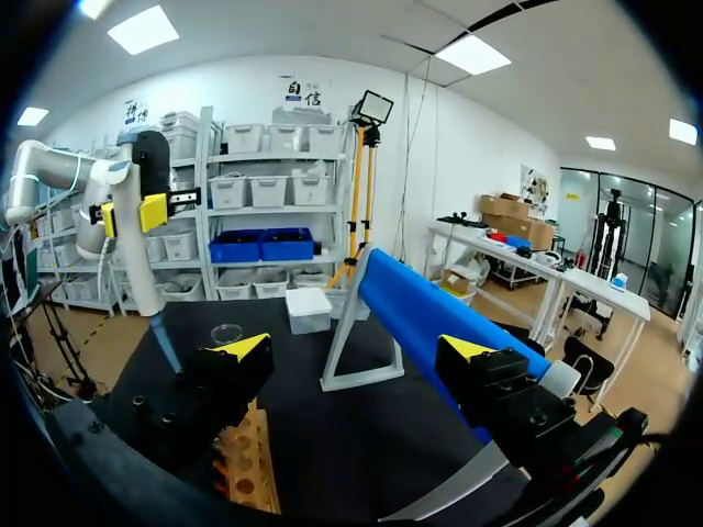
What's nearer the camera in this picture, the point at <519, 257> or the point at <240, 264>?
The point at <519, 257>
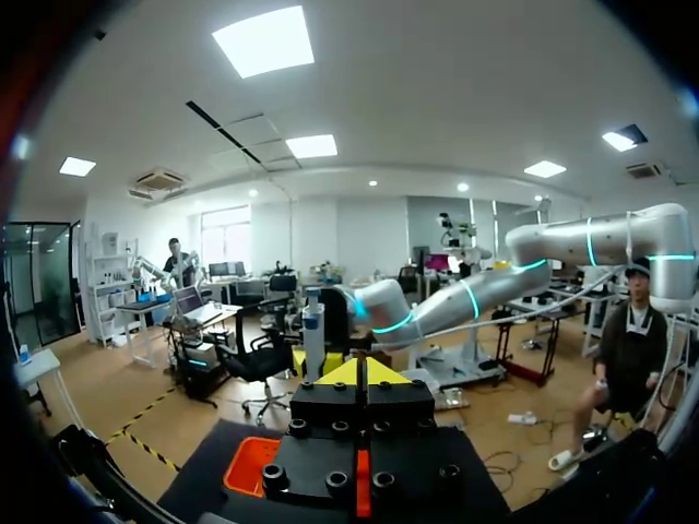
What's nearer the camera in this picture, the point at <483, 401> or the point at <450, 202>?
The point at <483, 401>
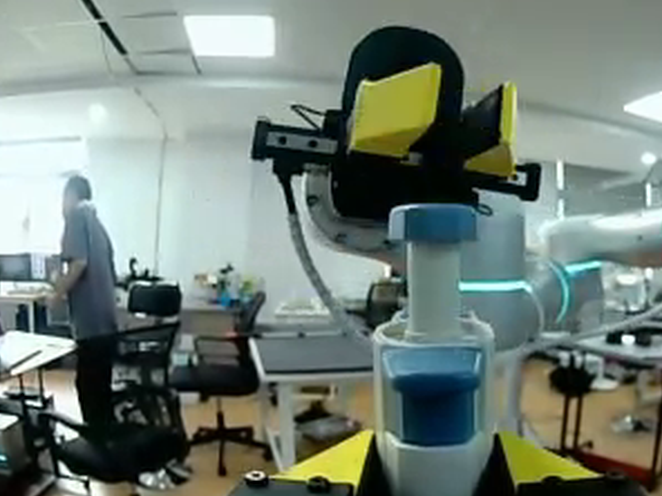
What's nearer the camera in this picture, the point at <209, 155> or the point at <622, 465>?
The point at <622, 465>
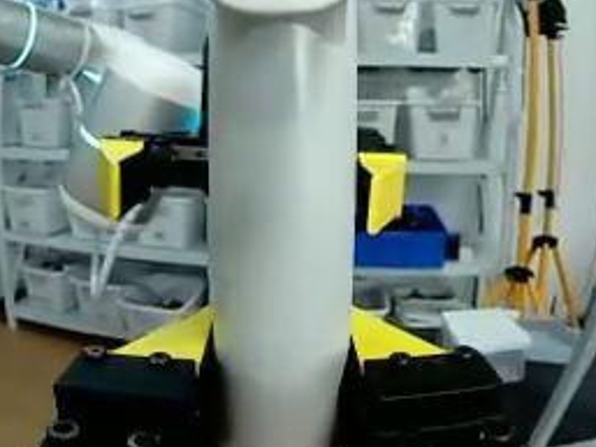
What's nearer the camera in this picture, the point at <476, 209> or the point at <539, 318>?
The point at <539, 318>
